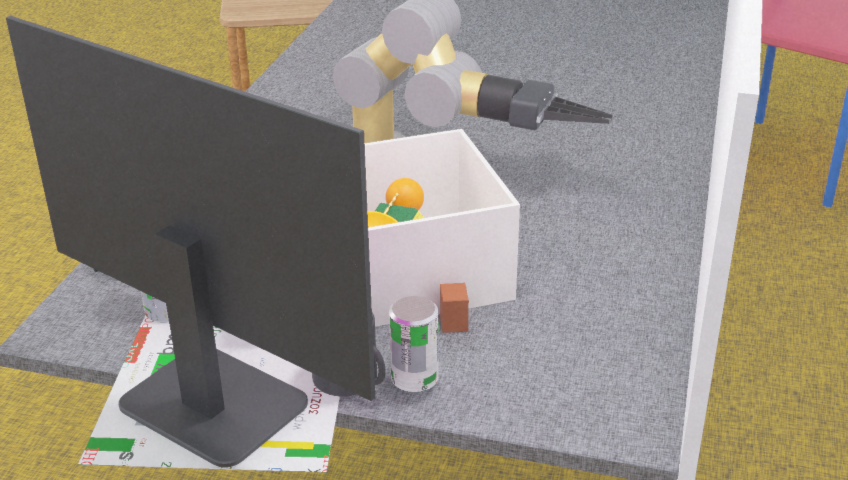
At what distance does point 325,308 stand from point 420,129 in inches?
39.43

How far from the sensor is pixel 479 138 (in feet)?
7.126

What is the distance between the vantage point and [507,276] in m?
1.679

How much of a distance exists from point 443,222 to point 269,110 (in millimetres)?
483

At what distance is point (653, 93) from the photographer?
7.681 feet

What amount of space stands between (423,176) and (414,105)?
0.130 meters

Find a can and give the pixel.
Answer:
(414, 343)

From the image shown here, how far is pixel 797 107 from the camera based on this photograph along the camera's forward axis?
3.697 m

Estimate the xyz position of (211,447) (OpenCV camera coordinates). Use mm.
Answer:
(-273, 267, 1420)

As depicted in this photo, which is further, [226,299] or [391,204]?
[391,204]

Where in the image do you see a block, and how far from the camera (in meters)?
(454,307), 1.615 meters

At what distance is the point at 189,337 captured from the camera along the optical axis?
1.407 m

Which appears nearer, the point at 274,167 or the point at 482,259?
the point at 274,167

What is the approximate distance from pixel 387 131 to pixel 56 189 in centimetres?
71.4

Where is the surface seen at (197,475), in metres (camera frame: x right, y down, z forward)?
(-0.464, 0.482, 2.262)

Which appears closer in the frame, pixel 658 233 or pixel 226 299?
pixel 226 299

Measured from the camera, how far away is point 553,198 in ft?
6.467

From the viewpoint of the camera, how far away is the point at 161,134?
1295mm

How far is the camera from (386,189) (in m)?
1.835
